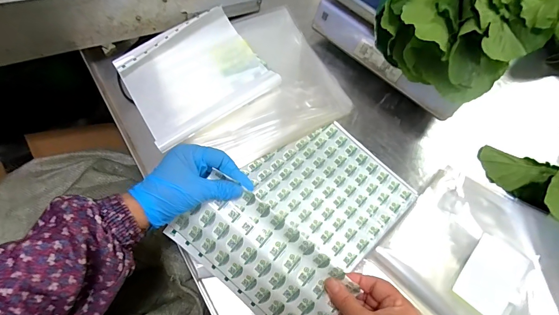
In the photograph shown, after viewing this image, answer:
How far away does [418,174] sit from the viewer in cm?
52.9

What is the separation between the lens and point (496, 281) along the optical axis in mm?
441

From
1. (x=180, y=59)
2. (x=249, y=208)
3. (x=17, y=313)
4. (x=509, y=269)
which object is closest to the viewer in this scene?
(x=17, y=313)

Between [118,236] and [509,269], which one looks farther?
[509,269]

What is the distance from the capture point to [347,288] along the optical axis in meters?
0.350

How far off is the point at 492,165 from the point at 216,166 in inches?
17.38

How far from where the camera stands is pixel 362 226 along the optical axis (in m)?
0.470

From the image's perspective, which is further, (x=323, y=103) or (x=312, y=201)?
(x=323, y=103)

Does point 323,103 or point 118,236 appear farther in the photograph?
point 323,103

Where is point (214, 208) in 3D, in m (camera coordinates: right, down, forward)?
(-0.074, 0.058, 0.361)

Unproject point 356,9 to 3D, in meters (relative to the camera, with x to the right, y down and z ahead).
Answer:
(0.121, -0.235, 0.538)

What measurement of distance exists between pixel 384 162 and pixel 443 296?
0.204m

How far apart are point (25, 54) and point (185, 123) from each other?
0.940ft

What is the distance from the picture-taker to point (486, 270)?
1.463 ft

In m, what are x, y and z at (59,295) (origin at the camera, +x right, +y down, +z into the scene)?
(-0.195, 0.122, 0.269)

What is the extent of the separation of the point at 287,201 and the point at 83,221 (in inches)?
10.39

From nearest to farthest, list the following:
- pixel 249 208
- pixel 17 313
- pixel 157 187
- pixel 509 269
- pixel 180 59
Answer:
1. pixel 17 313
2. pixel 157 187
3. pixel 249 208
4. pixel 509 269
5. pixel 180 59

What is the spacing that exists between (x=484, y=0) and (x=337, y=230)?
0.337 metres

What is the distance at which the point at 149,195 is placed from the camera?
1.048ft

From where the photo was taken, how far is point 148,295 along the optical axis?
1.910 feet

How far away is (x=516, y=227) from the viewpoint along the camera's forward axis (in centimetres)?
46.7

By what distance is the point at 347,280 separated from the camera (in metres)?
0.346

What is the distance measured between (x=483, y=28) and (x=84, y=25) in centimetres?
54.5
